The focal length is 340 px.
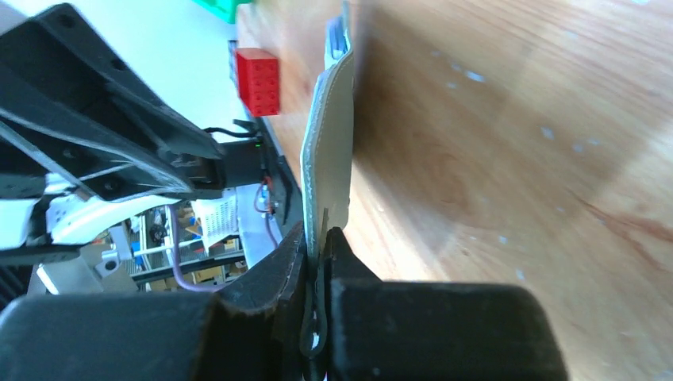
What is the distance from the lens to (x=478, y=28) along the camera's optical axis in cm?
12.9

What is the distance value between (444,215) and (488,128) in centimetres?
4.9

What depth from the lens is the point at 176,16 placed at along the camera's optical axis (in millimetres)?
587

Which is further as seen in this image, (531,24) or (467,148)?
(467,148)

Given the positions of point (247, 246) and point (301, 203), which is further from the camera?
point (247, 246)

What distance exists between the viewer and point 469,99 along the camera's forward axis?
0.139 metres

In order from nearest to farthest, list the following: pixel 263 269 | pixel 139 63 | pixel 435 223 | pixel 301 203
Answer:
1. pixel 263 269
2. pixel 435 223
3. pixel 301 203
4. pixel 139 63

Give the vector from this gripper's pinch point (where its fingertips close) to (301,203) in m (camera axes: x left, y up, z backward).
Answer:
(0.029, 0.001, -0.239)

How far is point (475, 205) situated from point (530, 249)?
0.029 meters

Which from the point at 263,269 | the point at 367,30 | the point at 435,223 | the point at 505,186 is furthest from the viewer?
the point at 367,30

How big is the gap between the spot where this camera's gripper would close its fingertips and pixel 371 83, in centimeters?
10.4

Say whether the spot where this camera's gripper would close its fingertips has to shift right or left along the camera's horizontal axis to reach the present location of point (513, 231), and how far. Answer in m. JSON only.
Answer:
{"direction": "right", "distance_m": 0.075}

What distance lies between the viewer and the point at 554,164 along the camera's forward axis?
0.110m

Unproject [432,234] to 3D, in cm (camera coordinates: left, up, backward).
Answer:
(-5.1, -2.4, -17.5)

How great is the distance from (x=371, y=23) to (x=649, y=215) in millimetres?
161

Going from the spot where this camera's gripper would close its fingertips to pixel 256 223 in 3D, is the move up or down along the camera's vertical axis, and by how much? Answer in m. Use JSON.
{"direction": "down", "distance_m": 0.053}

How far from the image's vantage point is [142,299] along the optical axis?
33 mm

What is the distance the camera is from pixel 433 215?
17.2 centimetres

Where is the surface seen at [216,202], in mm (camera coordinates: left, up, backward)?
(302, -35, -880)

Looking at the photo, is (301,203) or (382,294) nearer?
(382,294)

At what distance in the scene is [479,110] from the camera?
13.5cm

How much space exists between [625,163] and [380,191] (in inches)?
5.35

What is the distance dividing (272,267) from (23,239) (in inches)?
20.71

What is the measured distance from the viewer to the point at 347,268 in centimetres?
9.2

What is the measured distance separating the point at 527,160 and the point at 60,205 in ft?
1.852

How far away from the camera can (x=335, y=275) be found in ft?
0.280

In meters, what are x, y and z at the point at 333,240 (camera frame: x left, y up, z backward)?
(0.000, -0.018, -0.117)
